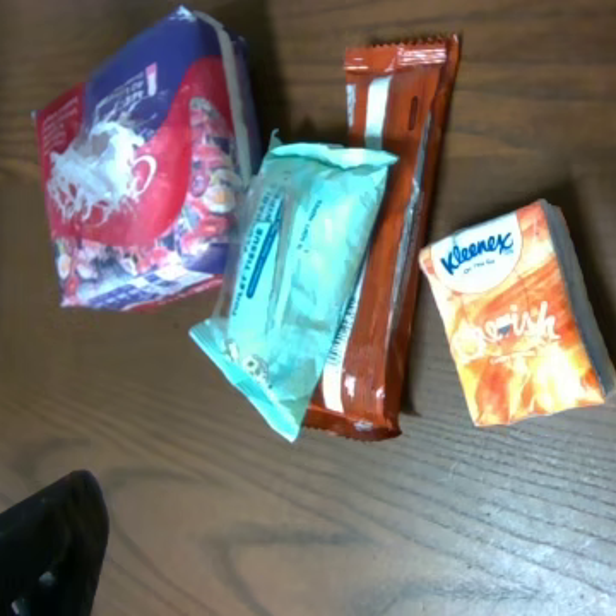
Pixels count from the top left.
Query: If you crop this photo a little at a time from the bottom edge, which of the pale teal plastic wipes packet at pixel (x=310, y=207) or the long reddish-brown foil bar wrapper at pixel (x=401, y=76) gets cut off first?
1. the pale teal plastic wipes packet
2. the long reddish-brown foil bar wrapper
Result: 1
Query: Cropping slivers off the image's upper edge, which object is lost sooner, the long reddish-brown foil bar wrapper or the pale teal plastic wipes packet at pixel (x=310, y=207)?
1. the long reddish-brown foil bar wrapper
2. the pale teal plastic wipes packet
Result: 1
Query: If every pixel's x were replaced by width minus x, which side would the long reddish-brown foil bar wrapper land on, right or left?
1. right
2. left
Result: 2
